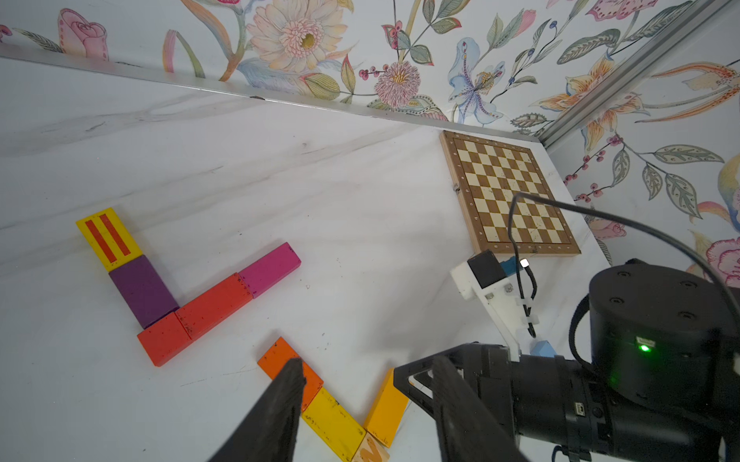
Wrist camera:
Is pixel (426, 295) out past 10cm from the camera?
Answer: yes
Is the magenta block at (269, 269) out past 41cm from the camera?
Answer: no
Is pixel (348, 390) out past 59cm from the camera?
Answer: no
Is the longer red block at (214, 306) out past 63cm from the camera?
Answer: no
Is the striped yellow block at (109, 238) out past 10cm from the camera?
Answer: yes
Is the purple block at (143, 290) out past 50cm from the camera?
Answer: no
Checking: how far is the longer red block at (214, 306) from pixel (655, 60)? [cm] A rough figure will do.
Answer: 86cm
